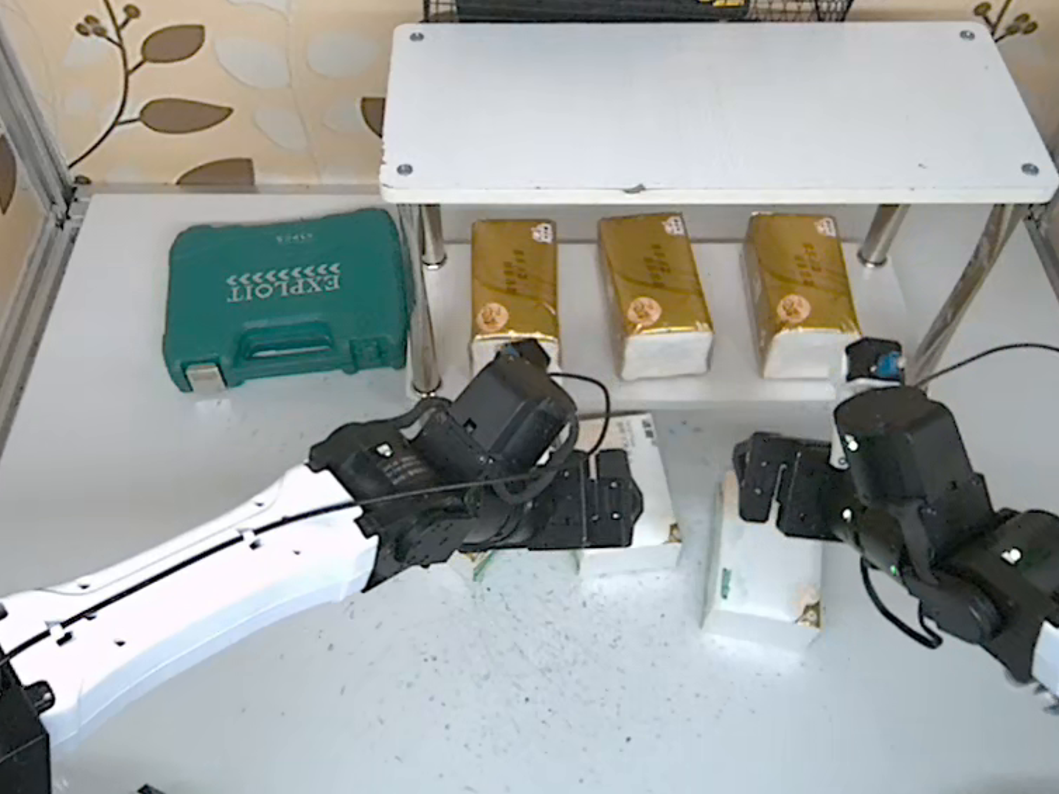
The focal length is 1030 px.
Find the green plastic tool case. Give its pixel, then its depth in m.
(253, 300), 1.066 m
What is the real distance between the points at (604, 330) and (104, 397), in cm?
51.6
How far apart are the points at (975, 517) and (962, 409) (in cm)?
46.1
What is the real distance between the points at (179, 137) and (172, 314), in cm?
25.9
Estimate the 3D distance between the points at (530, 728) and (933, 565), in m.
0.39
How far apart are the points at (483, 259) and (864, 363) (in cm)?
39.7
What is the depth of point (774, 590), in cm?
86.5
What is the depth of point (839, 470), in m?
0.73
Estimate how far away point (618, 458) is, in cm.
71.3
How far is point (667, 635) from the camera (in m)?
0.90
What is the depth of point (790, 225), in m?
1.02
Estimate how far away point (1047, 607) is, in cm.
54.1
